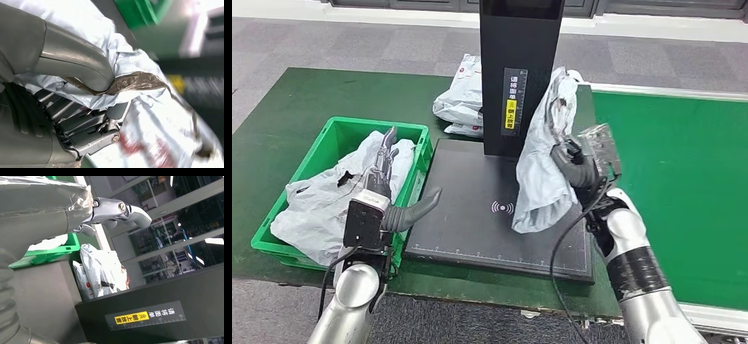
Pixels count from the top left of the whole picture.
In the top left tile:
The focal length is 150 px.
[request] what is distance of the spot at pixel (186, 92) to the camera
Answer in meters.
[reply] 0.212 meters.
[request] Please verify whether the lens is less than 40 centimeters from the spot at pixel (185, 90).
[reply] Yes.
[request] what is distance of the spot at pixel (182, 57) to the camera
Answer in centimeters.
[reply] 25.8 centimeters.
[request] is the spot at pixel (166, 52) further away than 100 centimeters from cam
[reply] No.
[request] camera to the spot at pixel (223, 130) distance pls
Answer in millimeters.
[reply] 161 millimeters.
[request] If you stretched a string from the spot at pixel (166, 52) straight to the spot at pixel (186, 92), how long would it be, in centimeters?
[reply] 56.8 centimeters.
